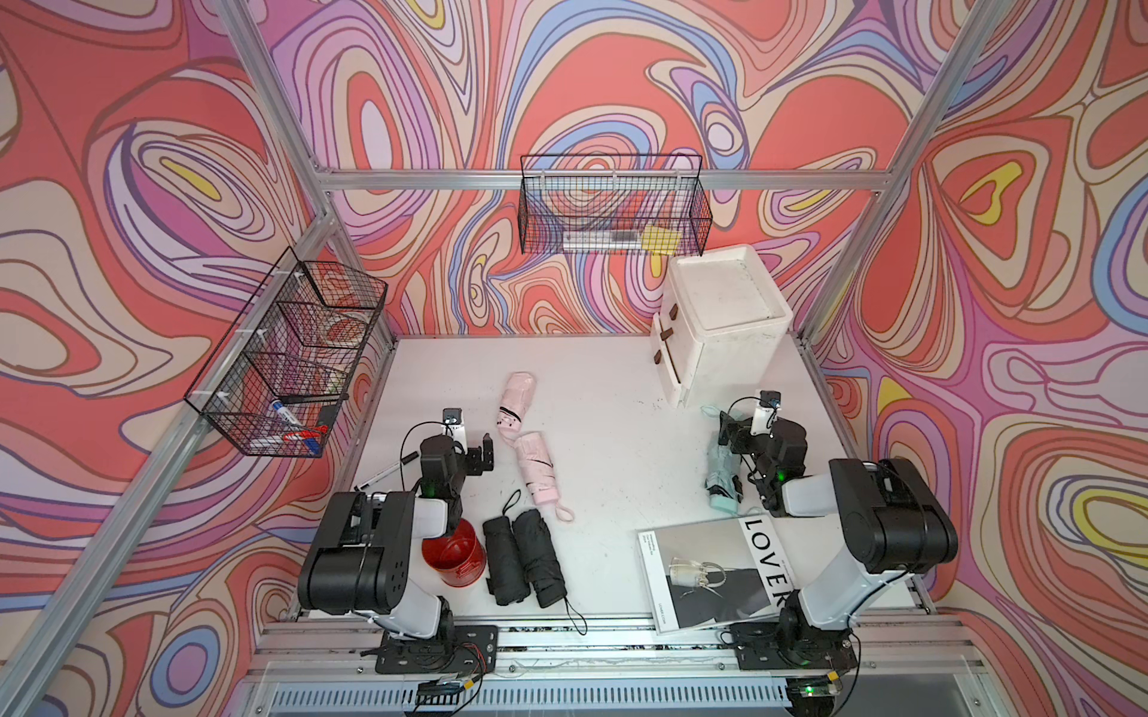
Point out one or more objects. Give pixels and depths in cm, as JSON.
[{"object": "transparent box in basket", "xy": [614, 239], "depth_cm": 83.8}, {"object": "yellow item in basket", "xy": [654, 236], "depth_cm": 92.0}]
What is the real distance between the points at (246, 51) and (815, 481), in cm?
113.4
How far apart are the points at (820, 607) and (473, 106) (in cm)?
102.2
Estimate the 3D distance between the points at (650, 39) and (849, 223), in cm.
60.6
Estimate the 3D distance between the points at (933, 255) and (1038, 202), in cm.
18.7
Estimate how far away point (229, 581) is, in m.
0.700
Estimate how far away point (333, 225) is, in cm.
95.9
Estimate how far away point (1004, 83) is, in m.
0.689
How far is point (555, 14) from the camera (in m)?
0.728
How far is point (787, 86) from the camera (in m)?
0.811
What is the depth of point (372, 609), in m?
0.455
